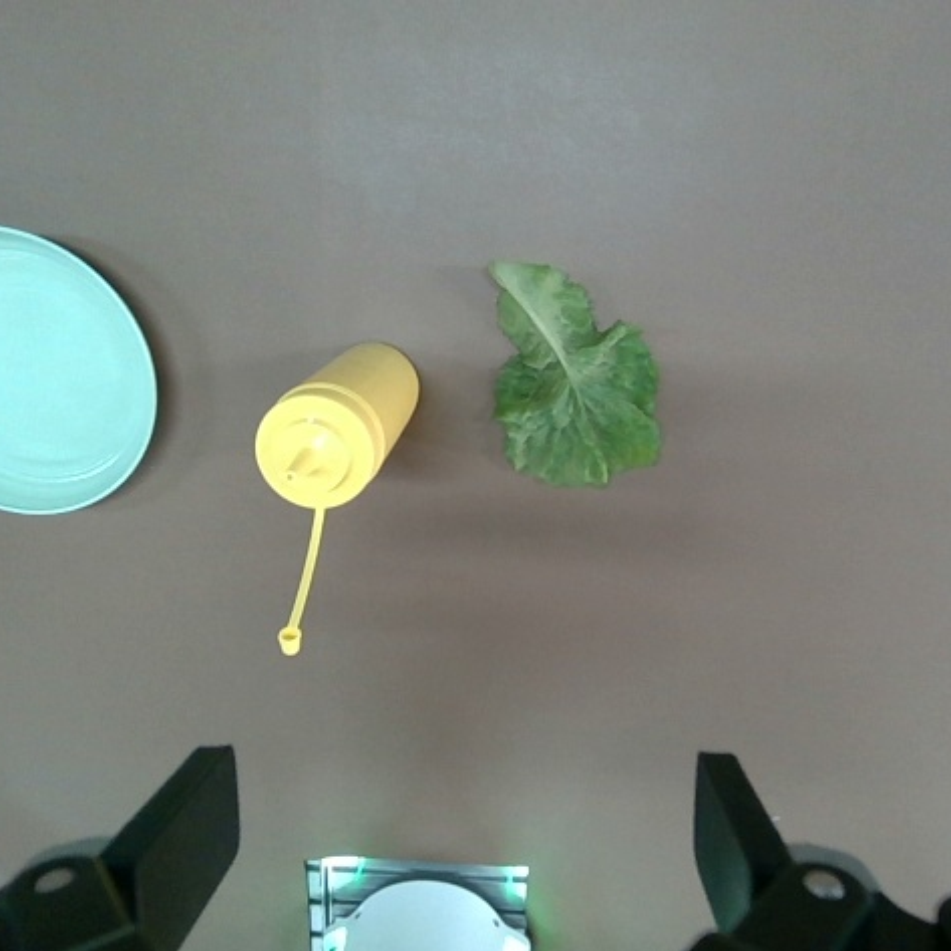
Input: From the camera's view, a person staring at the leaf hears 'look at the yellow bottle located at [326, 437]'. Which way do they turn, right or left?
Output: left
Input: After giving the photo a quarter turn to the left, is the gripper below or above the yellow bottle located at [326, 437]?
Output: above
